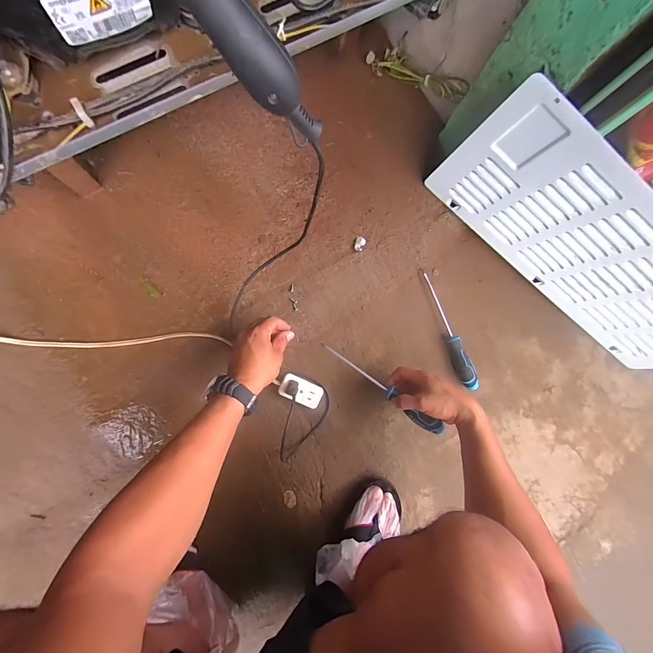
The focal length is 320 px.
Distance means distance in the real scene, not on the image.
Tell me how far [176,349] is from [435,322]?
50.2cm

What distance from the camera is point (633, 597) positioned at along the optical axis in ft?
2.225

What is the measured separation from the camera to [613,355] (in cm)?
69.8

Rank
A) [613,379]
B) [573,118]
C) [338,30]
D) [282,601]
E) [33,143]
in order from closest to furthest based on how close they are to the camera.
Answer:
1. [33,143]
2. [338,30]
3. [573,118]
4. [282,601]
5. [613,379]

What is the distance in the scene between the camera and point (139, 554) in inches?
11.87

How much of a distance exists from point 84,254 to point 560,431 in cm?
99.6

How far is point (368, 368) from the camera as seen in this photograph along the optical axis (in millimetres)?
655

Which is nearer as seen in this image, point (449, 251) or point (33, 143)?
point (33, 143)

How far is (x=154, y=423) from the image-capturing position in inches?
23.10

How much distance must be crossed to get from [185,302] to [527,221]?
61.7 centimetres

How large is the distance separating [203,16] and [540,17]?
1.368 feet

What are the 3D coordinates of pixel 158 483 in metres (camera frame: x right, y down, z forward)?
(-0.176, 0.165, 0.340)

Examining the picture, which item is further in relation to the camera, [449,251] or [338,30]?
[449,251]

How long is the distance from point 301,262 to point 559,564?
1.831 feet

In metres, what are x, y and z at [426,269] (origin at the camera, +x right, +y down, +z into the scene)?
(0.204, -0.118, 0.666)

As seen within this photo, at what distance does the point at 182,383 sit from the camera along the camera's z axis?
1.912ft

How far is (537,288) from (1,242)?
997 millimetres

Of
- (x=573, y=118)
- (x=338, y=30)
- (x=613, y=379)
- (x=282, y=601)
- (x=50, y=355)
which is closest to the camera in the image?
(x=338, y=30)

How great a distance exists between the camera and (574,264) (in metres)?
0.580

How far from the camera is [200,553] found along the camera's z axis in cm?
64.1

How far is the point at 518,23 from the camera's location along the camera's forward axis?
402 mm

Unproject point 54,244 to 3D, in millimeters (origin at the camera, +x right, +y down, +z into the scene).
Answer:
(-477, -143, 568)

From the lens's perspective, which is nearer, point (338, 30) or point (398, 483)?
point (338, 30)
